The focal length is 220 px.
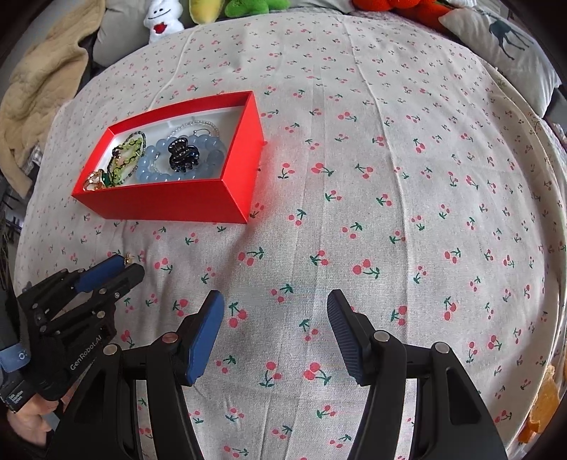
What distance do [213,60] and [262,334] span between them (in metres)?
0.380

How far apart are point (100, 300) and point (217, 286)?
8.5 centimetres

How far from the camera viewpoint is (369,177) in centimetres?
15.8

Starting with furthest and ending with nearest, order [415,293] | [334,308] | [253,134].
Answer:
[253,134]
[415,293]
[334,308]

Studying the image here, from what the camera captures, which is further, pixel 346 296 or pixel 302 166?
pixel 302 166

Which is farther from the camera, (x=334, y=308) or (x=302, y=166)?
(x=302, y=166)

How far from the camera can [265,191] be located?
0.544ft

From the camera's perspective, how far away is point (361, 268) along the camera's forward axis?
0.445 ft

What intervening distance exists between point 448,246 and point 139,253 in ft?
0.846

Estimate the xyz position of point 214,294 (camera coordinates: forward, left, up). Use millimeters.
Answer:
(108, 33, -29)

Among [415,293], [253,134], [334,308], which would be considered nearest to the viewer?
[334,308]

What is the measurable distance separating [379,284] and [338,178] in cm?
8.5

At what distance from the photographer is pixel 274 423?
0.102m

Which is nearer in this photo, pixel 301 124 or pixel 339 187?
pixel 339 187

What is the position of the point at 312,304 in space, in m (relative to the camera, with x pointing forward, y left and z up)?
(0.134, -0.022, -0.041)

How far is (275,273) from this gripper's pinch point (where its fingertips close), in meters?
0.020

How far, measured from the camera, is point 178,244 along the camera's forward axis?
16.3 cm

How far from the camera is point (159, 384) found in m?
0.050

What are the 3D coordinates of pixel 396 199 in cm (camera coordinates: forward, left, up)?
(14.8, -9.1, 3.1)

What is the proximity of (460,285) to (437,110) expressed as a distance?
8.09 inches

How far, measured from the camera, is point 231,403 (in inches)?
4.27

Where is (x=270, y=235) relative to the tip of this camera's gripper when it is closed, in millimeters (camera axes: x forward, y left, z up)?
(22, 6, 39)

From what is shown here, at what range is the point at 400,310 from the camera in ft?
0.405

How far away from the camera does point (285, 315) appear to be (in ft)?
0.440

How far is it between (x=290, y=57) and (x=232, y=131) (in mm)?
207

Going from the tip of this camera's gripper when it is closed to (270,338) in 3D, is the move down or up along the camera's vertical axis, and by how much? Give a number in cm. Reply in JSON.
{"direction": "down", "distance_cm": 2.6}

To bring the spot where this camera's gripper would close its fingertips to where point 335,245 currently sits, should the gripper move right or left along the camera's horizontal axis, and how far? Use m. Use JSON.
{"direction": "right", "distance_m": 0.038}
